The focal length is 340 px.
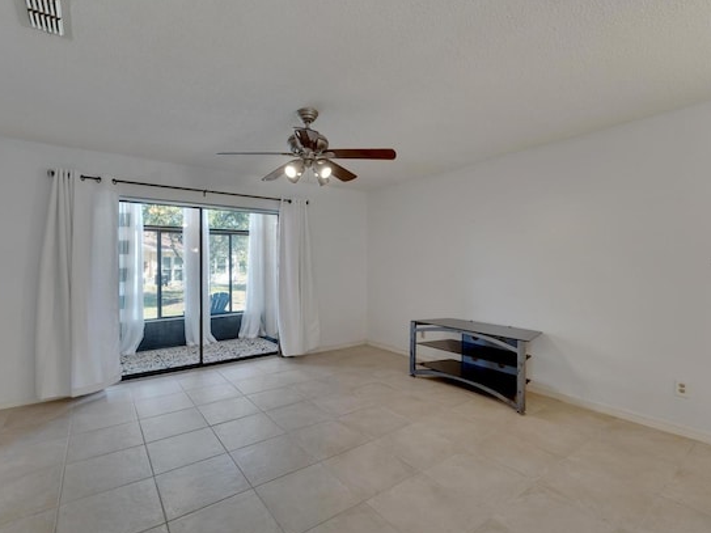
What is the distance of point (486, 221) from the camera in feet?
13.2

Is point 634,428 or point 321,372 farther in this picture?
point 321,372

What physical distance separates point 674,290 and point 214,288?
5499mm

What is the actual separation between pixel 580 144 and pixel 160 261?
17.8 ft

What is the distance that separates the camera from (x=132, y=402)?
10.6 ft

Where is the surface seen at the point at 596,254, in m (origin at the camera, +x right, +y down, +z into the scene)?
(2.15, -0.11, 3.20)

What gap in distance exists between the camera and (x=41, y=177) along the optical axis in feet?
10.4

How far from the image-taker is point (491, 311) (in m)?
4.00

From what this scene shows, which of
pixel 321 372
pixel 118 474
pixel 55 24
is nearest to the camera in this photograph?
pixel 55 24

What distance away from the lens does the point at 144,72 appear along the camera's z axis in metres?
2.02

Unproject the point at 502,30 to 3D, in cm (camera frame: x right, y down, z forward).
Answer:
(73, -118, 175)

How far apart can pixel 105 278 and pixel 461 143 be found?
3.82m

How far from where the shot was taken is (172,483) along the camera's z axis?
2.06 meters

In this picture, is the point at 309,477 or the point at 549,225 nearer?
the point at 309,477

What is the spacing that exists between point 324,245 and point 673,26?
161 inches

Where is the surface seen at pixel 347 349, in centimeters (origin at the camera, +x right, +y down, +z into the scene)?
(-14, 127, 534)

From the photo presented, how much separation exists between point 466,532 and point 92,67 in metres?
3.27

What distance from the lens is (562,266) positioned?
11.2 ft

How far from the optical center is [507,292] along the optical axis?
152 inches

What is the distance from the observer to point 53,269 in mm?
3133

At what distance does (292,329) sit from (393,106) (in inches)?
126

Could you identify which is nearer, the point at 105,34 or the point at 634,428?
the point at 105,34

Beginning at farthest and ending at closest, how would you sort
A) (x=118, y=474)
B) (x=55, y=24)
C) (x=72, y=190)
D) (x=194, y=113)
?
(x=72, y=190)
(x=194, y=113)
(x=118, y=474)
(x=55, y=24)
